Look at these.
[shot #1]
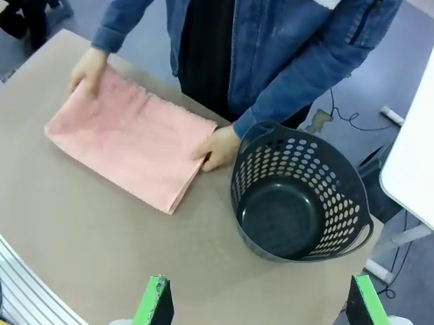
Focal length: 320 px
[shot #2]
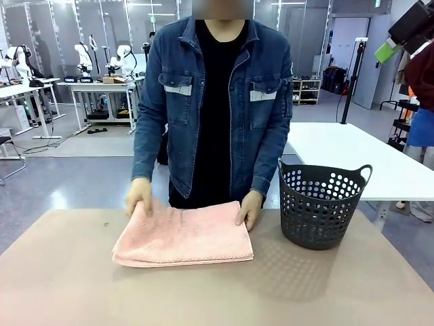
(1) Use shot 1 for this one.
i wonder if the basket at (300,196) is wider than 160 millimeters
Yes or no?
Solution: yes
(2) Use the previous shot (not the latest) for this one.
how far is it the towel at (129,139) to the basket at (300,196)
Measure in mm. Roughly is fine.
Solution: 440
